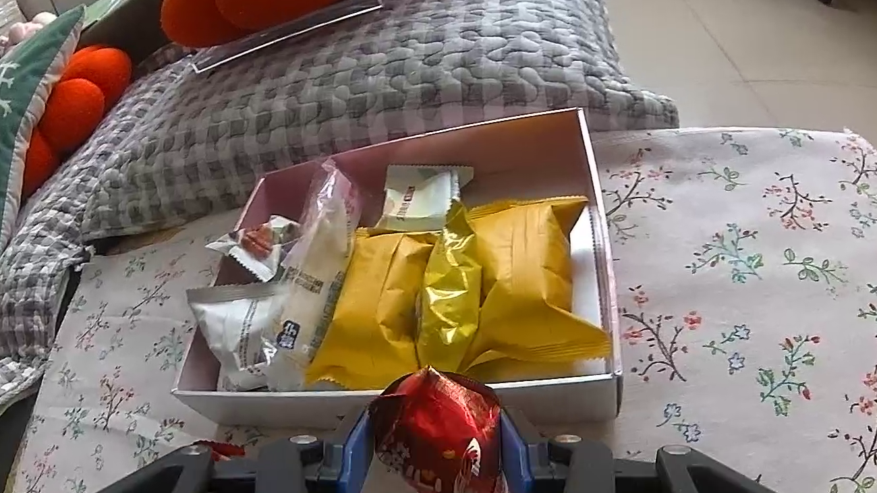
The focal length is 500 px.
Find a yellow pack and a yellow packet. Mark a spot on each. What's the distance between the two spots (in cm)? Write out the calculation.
Yellow pack: at (523, 241), depth ≈ 24.9 cm
Yellow packet: at (451, 277), depth ≈ 23.8 cm
Difference across the image ≈ 4.1 cm
Depth difference = 24.9 - 23.8 = 1.1 cm
Straight-line distance = √(difference across the image² + depth difference²) = √(4.1² + 1.1²) = 4.2 cm
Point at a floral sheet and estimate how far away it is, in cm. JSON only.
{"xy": [800, 338], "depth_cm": 21.6}
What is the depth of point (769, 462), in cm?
18.9
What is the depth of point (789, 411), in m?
0.198
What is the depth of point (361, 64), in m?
0.380
